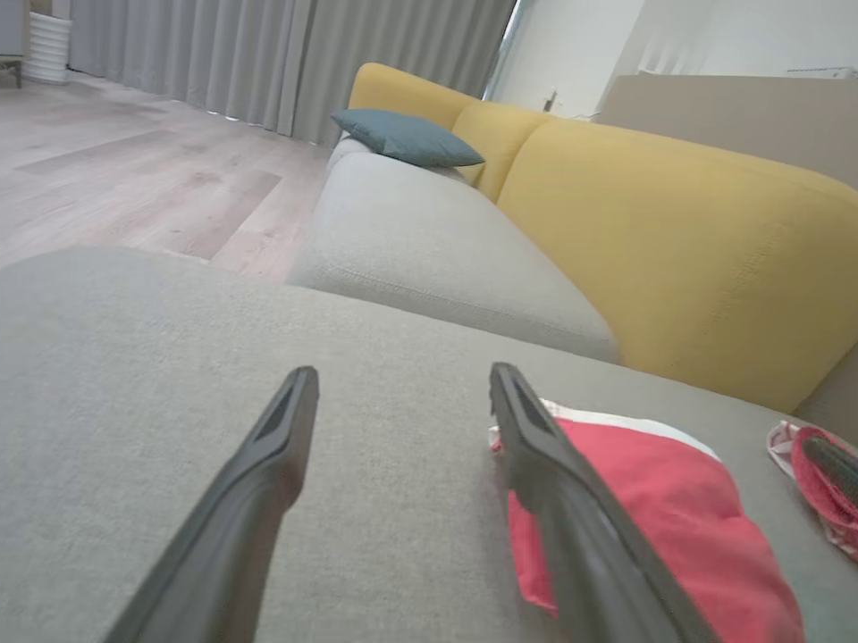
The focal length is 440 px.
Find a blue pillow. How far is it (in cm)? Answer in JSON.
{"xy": [403, 137], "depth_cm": 163.0}
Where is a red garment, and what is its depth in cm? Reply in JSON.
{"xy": [673, 485], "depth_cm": 23.3}
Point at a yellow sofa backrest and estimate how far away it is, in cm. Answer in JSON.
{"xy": [728, 255], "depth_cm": 64.6}
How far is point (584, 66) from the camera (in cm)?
191.3
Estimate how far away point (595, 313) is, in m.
0.811
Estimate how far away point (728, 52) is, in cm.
147.9
